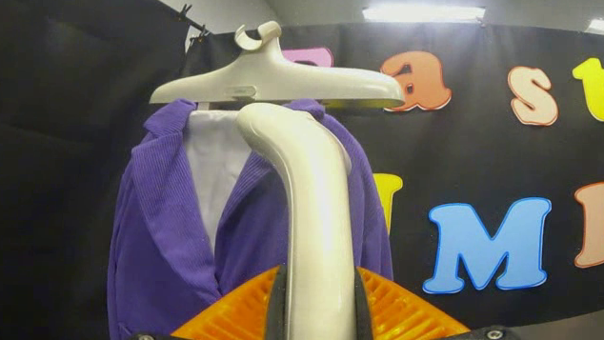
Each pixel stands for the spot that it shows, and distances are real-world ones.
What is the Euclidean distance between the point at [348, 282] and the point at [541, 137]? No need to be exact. about 92 centimeters
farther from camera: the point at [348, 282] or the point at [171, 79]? the point at [171, 79]
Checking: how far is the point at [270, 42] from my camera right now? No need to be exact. about 42 centimeters
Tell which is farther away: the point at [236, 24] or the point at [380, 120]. the point at [236, 24]
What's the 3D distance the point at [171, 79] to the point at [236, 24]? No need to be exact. about 148 centimeters
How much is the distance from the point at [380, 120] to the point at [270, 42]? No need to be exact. about 57 centimeters
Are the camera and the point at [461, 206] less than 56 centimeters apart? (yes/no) no
